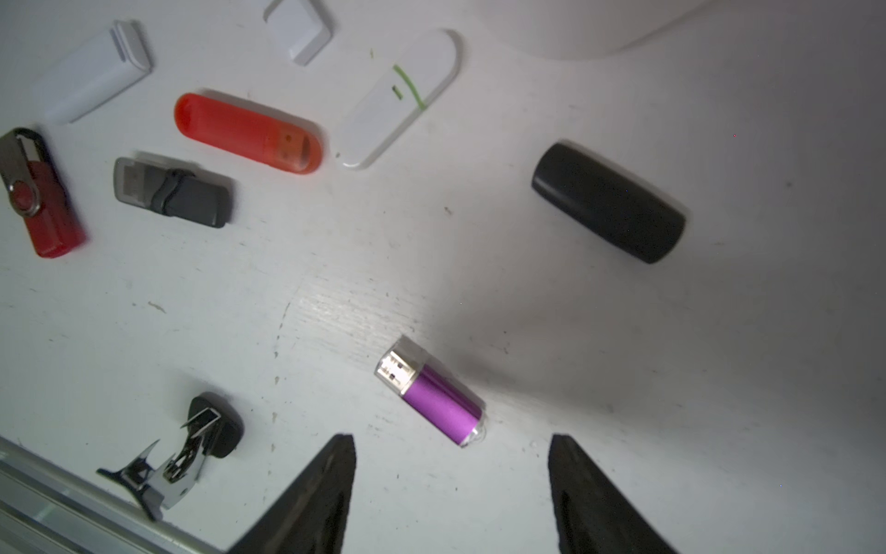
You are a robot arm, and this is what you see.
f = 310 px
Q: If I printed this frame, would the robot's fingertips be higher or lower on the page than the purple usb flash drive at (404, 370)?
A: lower
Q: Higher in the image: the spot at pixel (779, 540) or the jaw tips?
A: the jaw tips
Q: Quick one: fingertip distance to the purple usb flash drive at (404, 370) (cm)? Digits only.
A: 4.3
